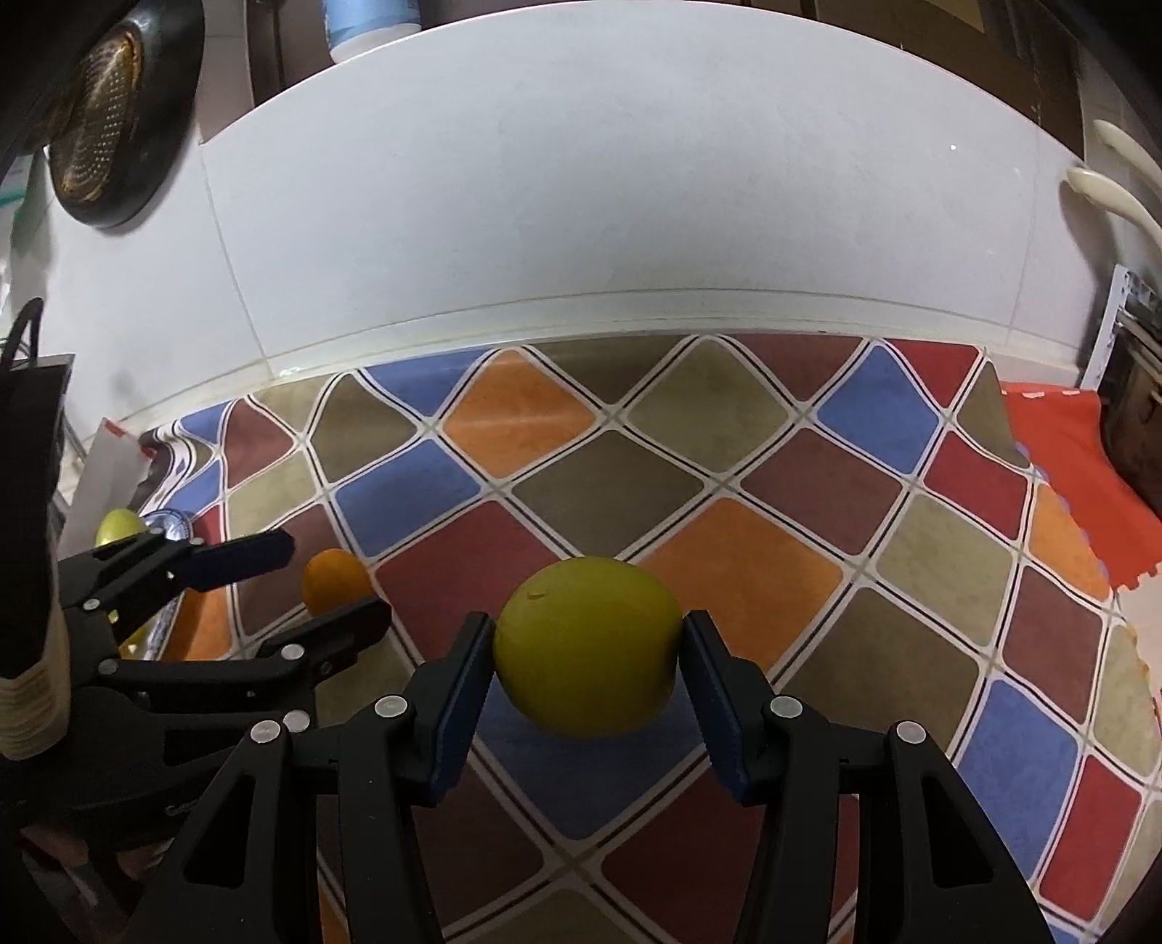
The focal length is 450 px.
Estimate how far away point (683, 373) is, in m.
0.230
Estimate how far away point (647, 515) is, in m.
0.197
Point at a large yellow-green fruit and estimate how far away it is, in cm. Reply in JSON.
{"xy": [587, 637], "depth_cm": 9.5}
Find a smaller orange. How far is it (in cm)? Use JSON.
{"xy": [336, 578], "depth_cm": 15.4}
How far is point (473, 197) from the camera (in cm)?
20.1
